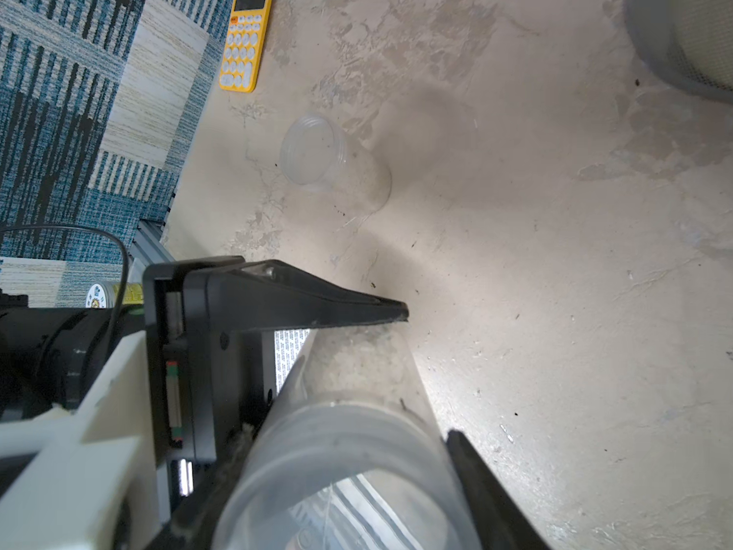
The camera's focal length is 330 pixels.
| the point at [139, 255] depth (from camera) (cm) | 65 |
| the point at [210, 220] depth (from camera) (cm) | 55 |
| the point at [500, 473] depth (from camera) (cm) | 33 |
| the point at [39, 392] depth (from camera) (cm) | 13 |
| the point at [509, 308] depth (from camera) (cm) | 33 |
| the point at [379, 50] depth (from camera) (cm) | 40 |
